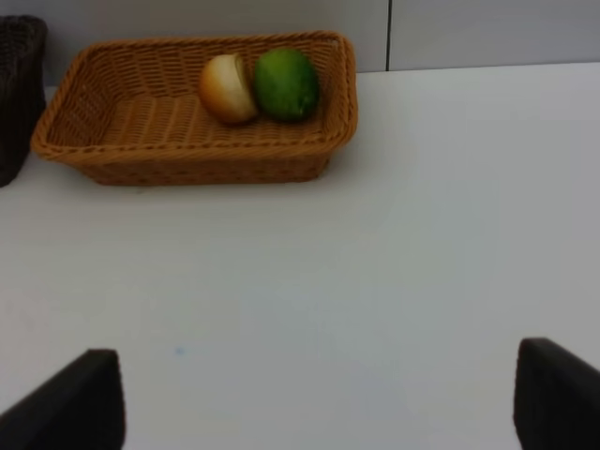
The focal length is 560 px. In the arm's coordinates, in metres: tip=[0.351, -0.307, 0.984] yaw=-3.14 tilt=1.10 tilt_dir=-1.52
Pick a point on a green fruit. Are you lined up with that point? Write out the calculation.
Green fruit: pixel (286, 80)
Going straight down, the gripper lands: below the image
Error right in the image: about -0.033 m
Error up in the image: about 0.389 m
Image right, in the arm's axes = (cos(yaw), sin(yaw)) = (cos(-3.14), sin(-3.14)) = (-1.000, -0.002)
Image up, in the arm's axes = (-sin(yaw), cos(yaw)) = (0.002, -1.000)
Move = error right * image right + error up * image up = -0.033 * (-1.000, -0.002) + 0.389 * (0.002, -1.000) = (0.034, -0.389) m
Target = tip + move = (0.351, -0.307) + (0.034, -0.389) = (0.385, -0.696) m
Length of the move = sqrt(0.034^2 + (-0.389)^2) = 0.390 m
Lined up (within 0.02 m)? 0.390 >= 0.02, so no
